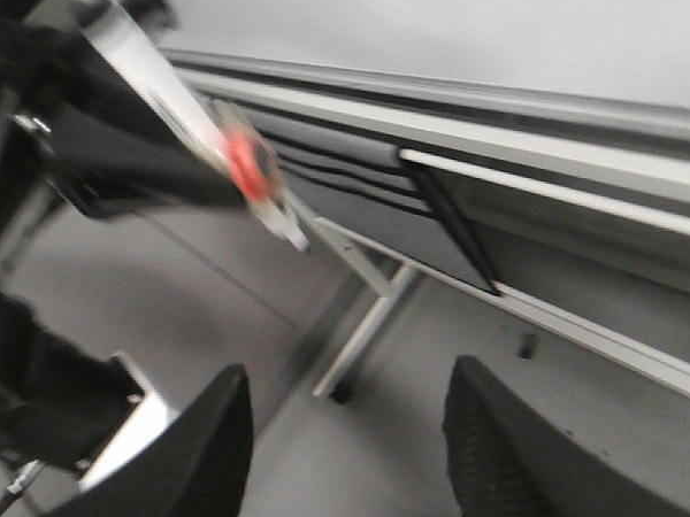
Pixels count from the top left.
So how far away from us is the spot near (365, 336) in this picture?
52.6 inches.
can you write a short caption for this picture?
a tilted view past black gripper fingers toward a grey floor and a white table edge.
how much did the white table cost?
can't tell from a photo
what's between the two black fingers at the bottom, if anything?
nothing, they're empty
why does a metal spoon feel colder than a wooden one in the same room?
metal conducts heat away from your hand faster than wood does.
